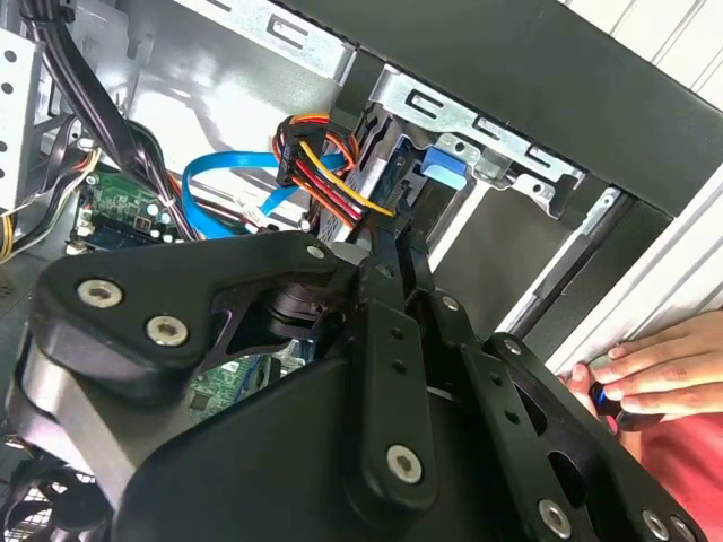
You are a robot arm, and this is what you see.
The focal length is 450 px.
Q1. How much distance separates the camera from pixel (159, 256)?
[A] 8 cm
[B] 30 cm
[C] 56 cm
[D] 16 cm
A1. A

Q2. Pixel (85, 263) and pixel (315, 97): which is further from the camera?
[A] pixel (315, 97)
[B] pixel (85, 263)
A2. A

Q3. Next, the distance between pixel (469, 23) and pixel (315, 97).
[A] 5 cm
[B] 10 cm
[C] 19 cm
A3. C

Q4. How much farther away does pixel (681, 80) sit than pixel (469, 23)?
[A] 9 cm
[B] 18 cm
[C] 4 cm
[D] 2 cm
A4. B

Q5. Which one's nearer, pixel (507, 322) or pixel (672, 81)?
[A] pixel (672, 81)
[B] pixel (507, 322)
A5. A

Q6. need distance pixel (681, 80) to pixel (159, 256)
[A] 179 cm
[B] 37 cm
[C] 82 cm
[D] 392 cm
A6. B

